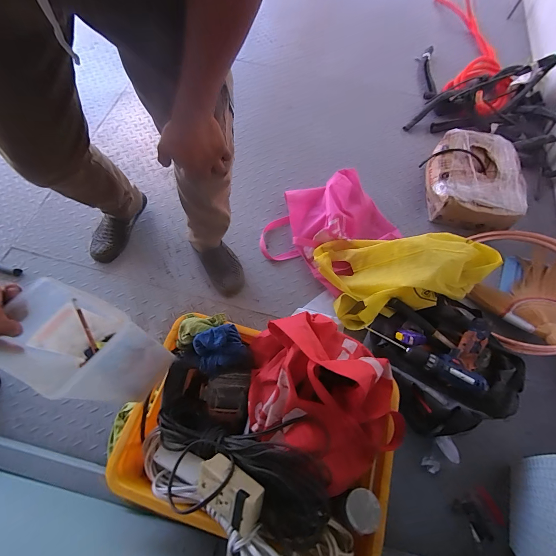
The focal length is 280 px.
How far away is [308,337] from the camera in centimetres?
51.2

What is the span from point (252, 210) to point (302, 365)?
0.649 meters

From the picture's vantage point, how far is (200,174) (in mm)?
542

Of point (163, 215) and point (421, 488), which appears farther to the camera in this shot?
point (163, 215)

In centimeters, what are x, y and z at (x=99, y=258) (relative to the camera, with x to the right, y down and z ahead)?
(-57.9, -6.4, 92.3)

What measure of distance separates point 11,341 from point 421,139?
140.3cm

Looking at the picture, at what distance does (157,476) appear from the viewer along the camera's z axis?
1.768 feet

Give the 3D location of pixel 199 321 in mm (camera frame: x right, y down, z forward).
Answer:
(-166, 92, 601)

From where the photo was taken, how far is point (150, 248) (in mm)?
962

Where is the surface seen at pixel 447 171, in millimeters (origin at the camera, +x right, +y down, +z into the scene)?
(571, -361, 961)

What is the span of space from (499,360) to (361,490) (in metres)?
0.492

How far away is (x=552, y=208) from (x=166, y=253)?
1333mm

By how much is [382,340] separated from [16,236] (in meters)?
1.179

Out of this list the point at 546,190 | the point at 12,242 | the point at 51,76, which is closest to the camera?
the point at 51,76

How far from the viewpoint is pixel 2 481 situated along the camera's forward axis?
0.607m

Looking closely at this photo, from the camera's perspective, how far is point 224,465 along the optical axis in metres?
0.482

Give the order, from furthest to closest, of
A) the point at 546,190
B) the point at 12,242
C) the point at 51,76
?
the point at 546,190
the point at 12,242
the point at 51,76

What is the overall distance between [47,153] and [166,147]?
0.228 metres

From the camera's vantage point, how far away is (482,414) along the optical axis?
654 mm

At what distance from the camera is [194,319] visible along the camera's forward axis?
0.602 m

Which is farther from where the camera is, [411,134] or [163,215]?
[411,134]

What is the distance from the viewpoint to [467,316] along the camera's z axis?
2.482 feet

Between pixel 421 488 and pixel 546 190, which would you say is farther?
pixel 546 190
